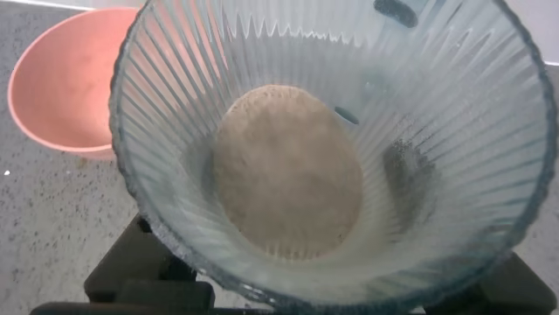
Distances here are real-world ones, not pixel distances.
The direct distance between the point at (x=71, y=84) and the point at (x=65, y=269) works out to 164 millimeters.
The estimated depth of the point at (x=71, y=84) from the camera is 259 millimeters.
The point at (x=68, y=266) has a depth from the camera of 239 millimeters.
Going straight from the point at (x=110, y=163) to the point at (x=68, y=266) covers 97 millimeters.
From the lens, the point at (x=95, y=37) is about 262 millimeters away.
The point at (x=110, y=163) sits 278 millimeters from the camera.
The distance from the camera to the point at (x=110, y=26) is 263 millimeters.
